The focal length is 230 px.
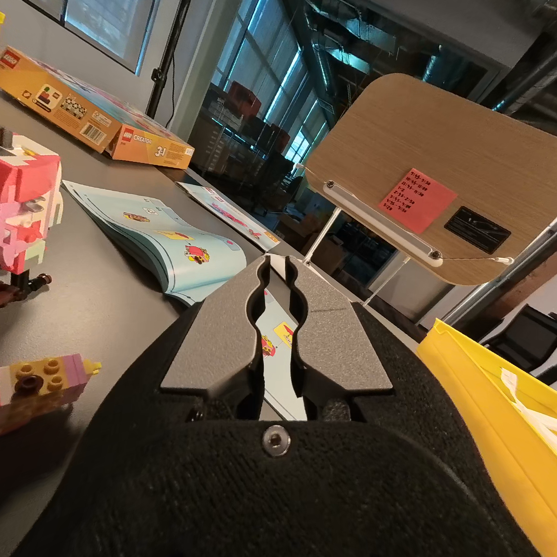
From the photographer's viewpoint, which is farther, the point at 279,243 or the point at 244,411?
the point at 279,243

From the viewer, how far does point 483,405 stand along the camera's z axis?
204 mm

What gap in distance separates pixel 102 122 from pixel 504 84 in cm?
362.2

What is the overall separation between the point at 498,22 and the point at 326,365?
324.5cm

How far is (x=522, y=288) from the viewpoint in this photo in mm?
2154

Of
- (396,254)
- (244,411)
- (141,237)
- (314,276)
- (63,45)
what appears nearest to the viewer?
(314,276)

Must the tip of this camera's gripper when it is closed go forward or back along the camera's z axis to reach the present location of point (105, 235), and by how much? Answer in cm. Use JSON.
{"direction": "forward", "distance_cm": 8.1}

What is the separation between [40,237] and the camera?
0.138 m

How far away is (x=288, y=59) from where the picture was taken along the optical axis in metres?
4.485

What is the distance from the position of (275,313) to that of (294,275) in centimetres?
17.8

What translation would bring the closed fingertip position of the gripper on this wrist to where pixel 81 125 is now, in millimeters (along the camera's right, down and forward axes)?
(-304, -224, 209)

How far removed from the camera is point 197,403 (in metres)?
0.061

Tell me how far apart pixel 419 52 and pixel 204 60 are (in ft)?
8.441

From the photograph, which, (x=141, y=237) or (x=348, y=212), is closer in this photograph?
(x=141, y=237)

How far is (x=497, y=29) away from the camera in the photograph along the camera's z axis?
1875 mm

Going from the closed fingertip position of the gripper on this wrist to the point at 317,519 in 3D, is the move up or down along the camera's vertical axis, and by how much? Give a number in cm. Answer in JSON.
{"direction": "down", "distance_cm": 5.5}

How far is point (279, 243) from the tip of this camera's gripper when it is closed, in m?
0.413

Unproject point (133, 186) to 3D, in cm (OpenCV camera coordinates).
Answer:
(-22.5, -14.3, 36.3)

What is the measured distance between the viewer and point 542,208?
30.9cm

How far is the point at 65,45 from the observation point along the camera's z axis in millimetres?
2116

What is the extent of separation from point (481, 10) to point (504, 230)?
9.632 ft

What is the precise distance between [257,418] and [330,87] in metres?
6.425

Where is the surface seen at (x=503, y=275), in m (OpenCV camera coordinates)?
(3.324, -0.049, 3.448)

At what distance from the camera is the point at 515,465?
16.4 cm

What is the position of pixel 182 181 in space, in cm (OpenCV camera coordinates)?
(-21.7, -21.7, 52.5)

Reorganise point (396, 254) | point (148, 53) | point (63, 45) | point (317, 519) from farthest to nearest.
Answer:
point (396, 254) → point (148, 53) → point (63, 45) → point (317, 519)

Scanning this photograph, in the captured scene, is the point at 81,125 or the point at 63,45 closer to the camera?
the point at 81,125
